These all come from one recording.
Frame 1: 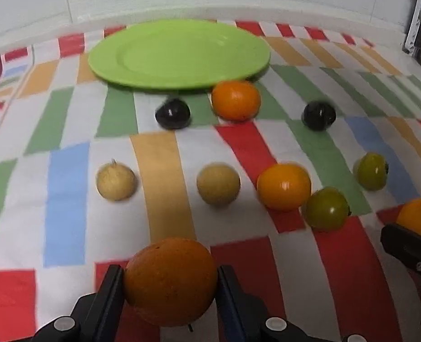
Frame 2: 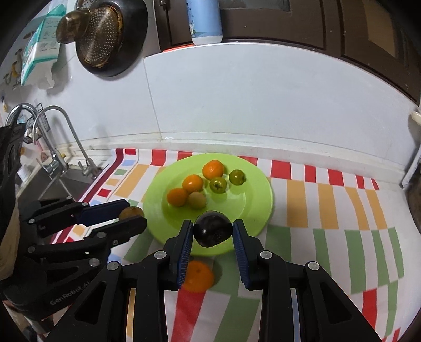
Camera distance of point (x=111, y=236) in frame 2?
about 9.9 centimetres
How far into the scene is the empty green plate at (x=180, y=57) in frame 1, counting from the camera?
about 32.4 centimetres
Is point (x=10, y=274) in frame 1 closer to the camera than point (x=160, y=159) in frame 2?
yes
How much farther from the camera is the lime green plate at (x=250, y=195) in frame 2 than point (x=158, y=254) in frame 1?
17.0 centimetres
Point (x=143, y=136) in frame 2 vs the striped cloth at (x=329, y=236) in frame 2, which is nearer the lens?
the striped cloth at (x=329, y=236) in frame 2
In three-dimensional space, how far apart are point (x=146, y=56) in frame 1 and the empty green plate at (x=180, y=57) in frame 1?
about 4.2 centimetres
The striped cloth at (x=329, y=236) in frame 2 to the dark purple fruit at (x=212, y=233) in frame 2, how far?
about 21.4 centimetres
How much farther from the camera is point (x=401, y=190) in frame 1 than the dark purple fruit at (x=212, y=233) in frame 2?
9.0 centimetres
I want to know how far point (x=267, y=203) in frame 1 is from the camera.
about 16.9 centimetres
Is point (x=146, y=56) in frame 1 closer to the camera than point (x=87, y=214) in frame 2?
no
